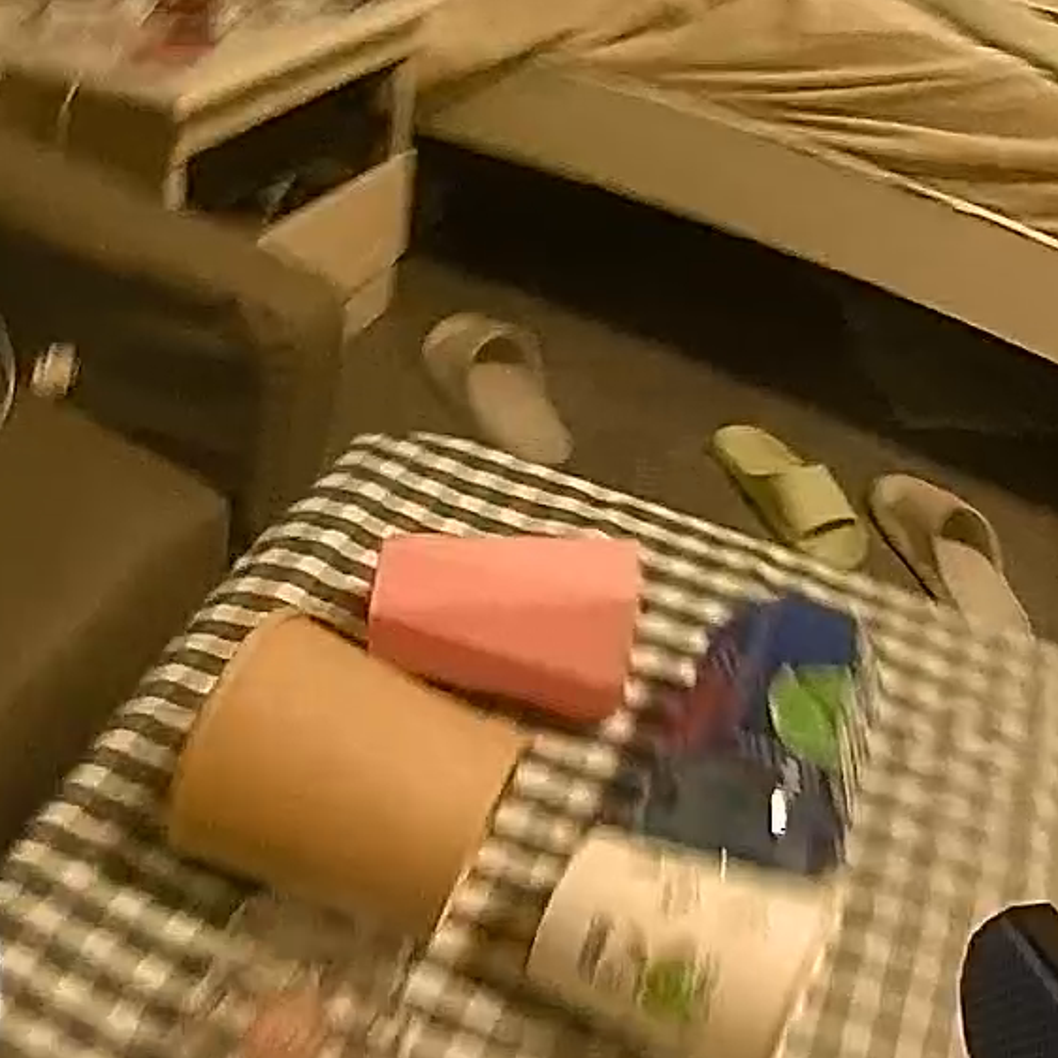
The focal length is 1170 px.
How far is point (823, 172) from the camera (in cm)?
123.8
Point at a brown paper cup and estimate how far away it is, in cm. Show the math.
Location: (322, 778)
Edges: (199, 712), (475, 850)
Span in the image = sqrt((475 - 199)**2 + (850 - 712)**2) = 309 px
True span ~ 8.8 cm
Distance from the camera = focal length * true span / span in the image = 1170 * 8.8 / 309 = 33.3 cm
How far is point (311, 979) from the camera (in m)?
0.29
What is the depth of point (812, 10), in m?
1.17
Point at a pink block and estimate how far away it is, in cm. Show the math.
Location: (501, 616)
Edges: (374, 590), (631, 637)
Span in the image = sqrt((631 - 374)**2 + (637 - 590)**2) = 261 px
True span ~ 9.3 cm
Distance from the camera = focal length * true span / span in the image = 1170 * 9.3 / 261 = 41.7 cm
